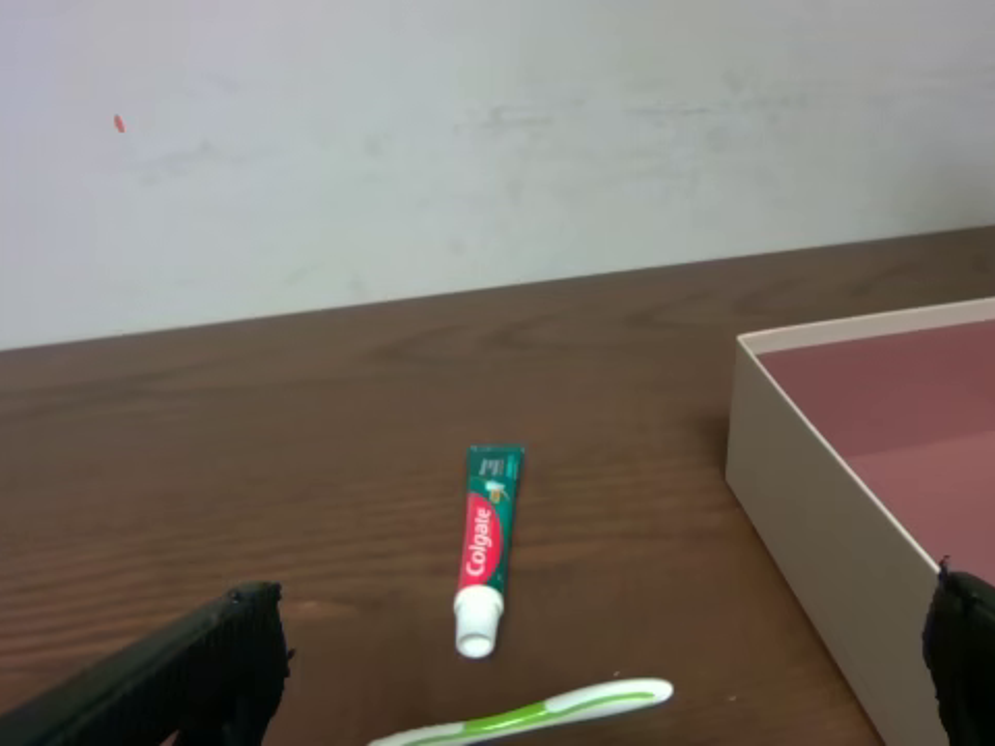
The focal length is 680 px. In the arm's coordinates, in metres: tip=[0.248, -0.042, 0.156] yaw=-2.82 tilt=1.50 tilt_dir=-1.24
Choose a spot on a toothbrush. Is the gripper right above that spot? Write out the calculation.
Toothbrush: at (612, 697)
Spot straight below the gripper: below the image
Error right in the image ≈ 0.006 m
Error up in the image ≈ 0.096 m
Image right, in the arm's axes = (cos(yaw), sin(yaw)) = (cos(-2.82), sin(-2.82)) = (-0.949, -0.316)
Image up, in the arm's axes = (-sin(yaw), cos(yaw)) = (0.316, -0.949)
Move = error right × image right + error up × image up = 0.006 × (-0.949, -0.316) + 0.096 × (0.316, -0.949) = (0.025, -0.093) m
Target = tip + move = (0.248, -0.042) + (0.025, -0.093) = (0.273, -0.135) m
Distance to move = √(0.025² + (-0.093)²) = 0.096 m
Lined up (within 0.02 m)? 0.096 ≥ 0.02, so no
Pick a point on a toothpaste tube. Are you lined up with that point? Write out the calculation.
Toothpaste tube: at (492, 458)
Spot straight below the gripper: below the image
Error right in the image ≈ -0.061 m
Error up in the image ≈ 0.243 m
Image right, in the arm's axes = (cos(yaw), sin(yaw)) = (cos(-2.82), sin(-2.82)) = (-0.949, -0.316)
Image up, in the arm's axes = (-sin(yaw), cos(yaw)) = (0.316, -0.949)
Move = error right × image right + error up × image up = -0.061 × (-0.949, -0.316) + 0.243 × (0.316, -0.949) = (0.135, -0.211) m
Target = tip + move = (0.248, -0.042) + (0.135, -0.211) = (0.383, -0.253) m
Distance to move = √(0.135² + (-0.211)²) = 0.250 m
Lined up (within 0.02 m)? 0.250 ≥ 0.02, so no
